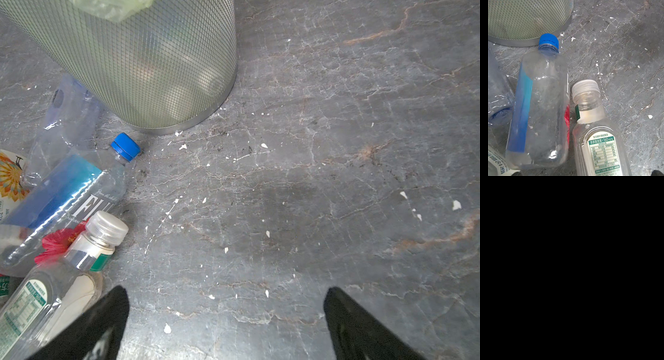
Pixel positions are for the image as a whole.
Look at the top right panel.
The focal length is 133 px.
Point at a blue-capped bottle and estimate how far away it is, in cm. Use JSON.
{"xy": [541, 108], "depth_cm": 15.0}
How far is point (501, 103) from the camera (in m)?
0.16
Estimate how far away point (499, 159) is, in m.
0.14
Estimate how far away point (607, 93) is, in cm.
23.6
